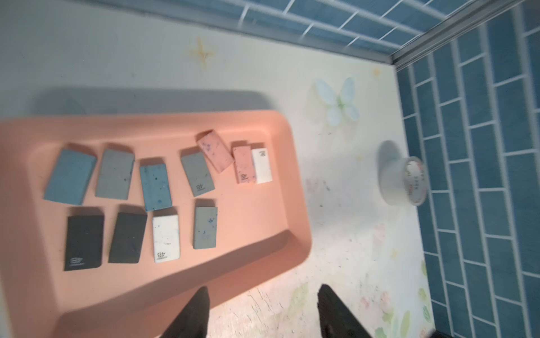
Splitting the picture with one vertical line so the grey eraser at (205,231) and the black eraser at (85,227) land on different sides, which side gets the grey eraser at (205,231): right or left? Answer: right
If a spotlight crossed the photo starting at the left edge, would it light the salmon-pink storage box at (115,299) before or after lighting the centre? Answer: before
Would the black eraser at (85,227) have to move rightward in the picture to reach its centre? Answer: yes
